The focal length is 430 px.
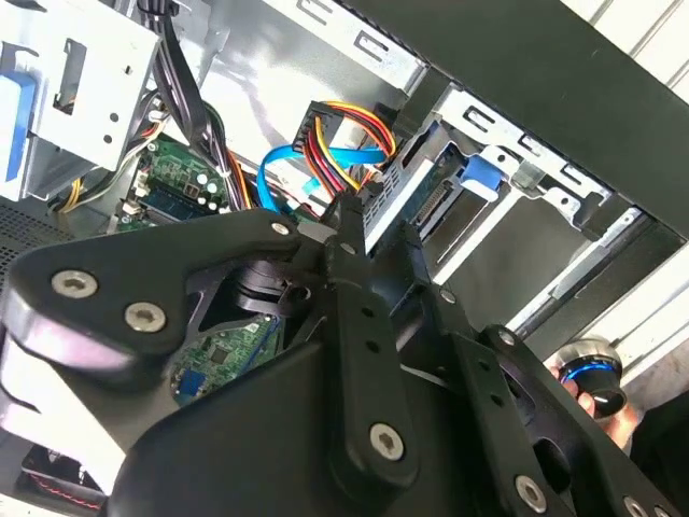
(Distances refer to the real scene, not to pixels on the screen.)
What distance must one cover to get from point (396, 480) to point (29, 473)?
1.215 ft

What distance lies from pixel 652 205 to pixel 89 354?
0.633ft

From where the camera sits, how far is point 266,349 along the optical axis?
398 mm

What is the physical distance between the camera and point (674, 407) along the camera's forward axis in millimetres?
621

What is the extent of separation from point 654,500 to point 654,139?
12.6 centimetres

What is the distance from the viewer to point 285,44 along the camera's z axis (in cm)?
29.7

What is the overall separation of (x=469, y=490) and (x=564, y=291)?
0.150 meters

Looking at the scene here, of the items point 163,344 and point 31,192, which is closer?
point 163,344

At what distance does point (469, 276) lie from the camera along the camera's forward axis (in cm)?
30.6

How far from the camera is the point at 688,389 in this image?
66.1 cm

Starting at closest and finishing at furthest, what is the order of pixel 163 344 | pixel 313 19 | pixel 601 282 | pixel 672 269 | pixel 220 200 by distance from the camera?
pixel 163 344 → pixel 313 19 → pixel 601 282 → pixel 220 200 → pixel 672 269

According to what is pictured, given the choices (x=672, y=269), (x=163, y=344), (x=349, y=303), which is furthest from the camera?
(x=672, y=269)

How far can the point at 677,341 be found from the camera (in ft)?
1.416

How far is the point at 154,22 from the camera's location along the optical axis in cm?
17.3

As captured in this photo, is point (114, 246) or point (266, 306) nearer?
point (114, 246)

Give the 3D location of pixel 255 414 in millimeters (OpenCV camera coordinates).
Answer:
(-13, 24, 65)

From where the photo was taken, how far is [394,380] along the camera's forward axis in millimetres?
75

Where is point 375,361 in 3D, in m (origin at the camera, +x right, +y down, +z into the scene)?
(0.006, 0.019, 0.077)

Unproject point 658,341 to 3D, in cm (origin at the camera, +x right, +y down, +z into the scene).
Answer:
(32.3, 8.7, 43.2)

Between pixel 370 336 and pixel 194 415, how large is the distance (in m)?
0.036

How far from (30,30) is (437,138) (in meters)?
0.164

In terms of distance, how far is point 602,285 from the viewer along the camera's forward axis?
186 millimetres

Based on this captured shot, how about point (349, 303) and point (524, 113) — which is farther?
point (524, 113)
